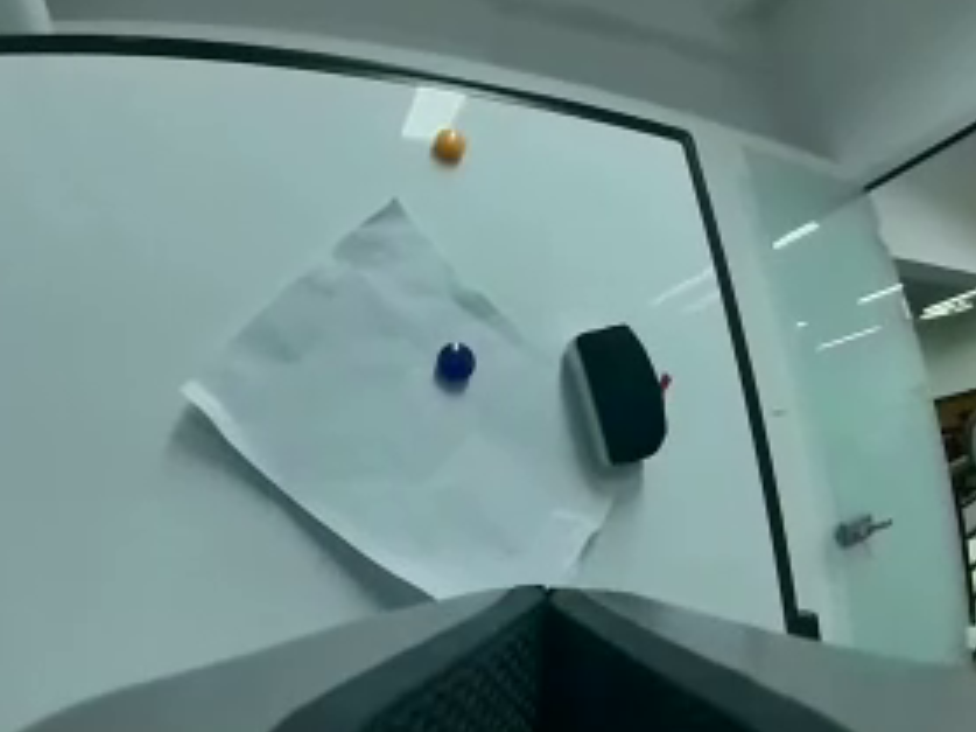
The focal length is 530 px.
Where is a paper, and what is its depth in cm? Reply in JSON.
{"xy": [358, 418], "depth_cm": 35.9}
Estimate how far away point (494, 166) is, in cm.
47.8
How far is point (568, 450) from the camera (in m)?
0.429
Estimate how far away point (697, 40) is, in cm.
225.3
